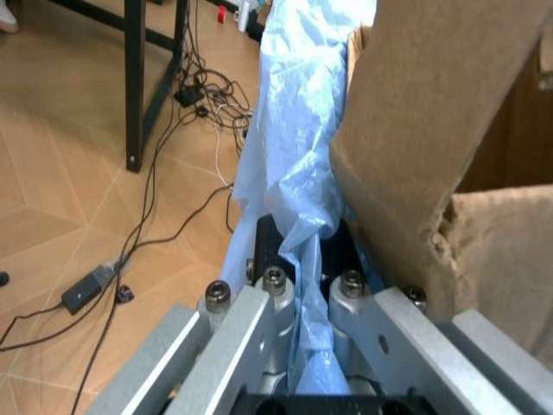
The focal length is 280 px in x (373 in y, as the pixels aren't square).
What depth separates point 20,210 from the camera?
3.137 ft

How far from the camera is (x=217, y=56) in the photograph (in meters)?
2.022

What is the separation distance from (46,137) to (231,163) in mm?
783

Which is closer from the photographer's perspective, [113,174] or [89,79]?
[113,174]

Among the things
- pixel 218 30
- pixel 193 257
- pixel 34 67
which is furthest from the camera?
pixel 218 30

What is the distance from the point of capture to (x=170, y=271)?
102.6 centimetres

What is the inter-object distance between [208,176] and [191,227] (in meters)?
0.258

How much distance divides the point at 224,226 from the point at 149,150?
0.461m

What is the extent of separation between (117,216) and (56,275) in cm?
24.8

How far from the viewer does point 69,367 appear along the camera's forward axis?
2.542 ft

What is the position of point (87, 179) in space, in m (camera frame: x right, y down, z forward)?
(-0.753, -0.092, 1.114)

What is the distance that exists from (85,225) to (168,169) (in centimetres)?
38.6

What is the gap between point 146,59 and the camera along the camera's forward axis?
5.513ft

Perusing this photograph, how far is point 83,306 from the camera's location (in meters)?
0.856

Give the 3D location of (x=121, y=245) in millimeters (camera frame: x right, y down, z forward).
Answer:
(-561, 96, 1015)

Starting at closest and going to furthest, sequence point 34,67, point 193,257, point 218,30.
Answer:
point 193,257
point 34,67
point 218,30

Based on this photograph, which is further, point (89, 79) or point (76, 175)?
point (89, 79)

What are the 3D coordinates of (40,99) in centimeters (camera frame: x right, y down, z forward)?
(-105.7, -37.1, 124.6)

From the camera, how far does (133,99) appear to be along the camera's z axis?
3.356 ft

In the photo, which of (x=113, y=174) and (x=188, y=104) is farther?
(x=188, y=104)

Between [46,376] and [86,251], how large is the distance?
316 millimetres

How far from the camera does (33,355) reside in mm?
762

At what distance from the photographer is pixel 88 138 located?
1.220 metres
